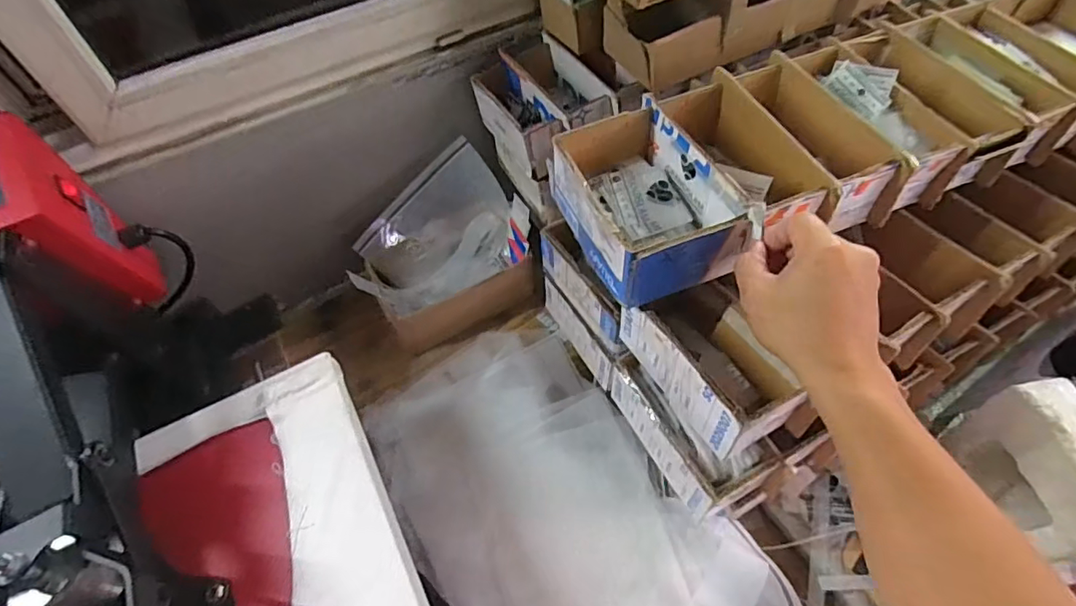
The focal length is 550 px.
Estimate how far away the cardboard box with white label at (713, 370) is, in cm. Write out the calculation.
Edge pixels: (664, 298), (764, 436)
Actual size ≈ 14.5 cm
Size in the image = √((764 − 664)² + (436 − 298)²) = 170 px
Distance = focal length × actual size / size in the image = 550 × 14.5 / 170 = 46.9 cm
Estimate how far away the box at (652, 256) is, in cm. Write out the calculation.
Edge pixels: (619, 114), (684, 289)
Actual size ≈ 16.2 cm
Size in the image = √((684 − 619)² + (289 − 114)²) = 187 px
Distance = focal length × actual size / size in the image = 550 × 16.2 / 187 = 47.6 cm
